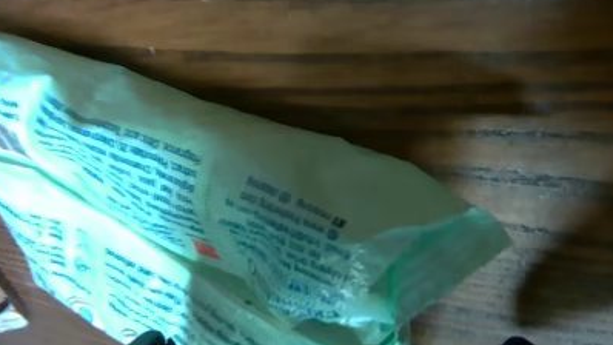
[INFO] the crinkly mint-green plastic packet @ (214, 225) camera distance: 3.3 in.
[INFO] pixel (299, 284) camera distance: 3.1 in.
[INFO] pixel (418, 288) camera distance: 2.9 in.
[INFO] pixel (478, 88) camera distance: 3.0 in.
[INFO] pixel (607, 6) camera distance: 2.5 in.
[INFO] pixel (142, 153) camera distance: 3.4 in.
